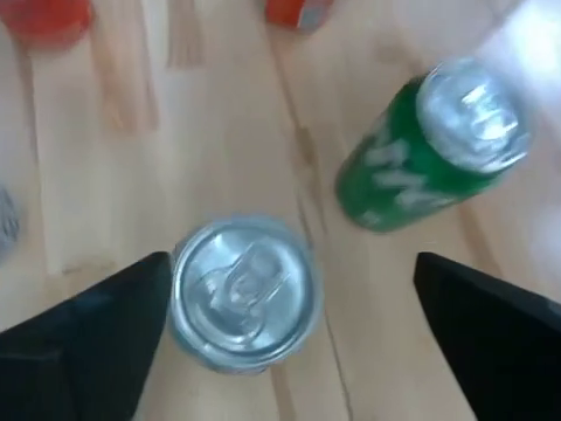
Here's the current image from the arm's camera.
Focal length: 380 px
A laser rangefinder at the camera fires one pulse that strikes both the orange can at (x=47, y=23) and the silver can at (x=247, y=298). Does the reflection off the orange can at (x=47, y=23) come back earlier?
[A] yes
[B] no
[B]
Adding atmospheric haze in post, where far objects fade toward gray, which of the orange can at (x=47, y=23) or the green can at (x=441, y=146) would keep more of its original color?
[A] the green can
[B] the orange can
[A]
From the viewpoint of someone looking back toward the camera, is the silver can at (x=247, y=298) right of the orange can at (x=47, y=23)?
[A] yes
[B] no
[B]
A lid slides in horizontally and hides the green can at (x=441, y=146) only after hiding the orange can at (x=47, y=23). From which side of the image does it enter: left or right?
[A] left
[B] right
[A]
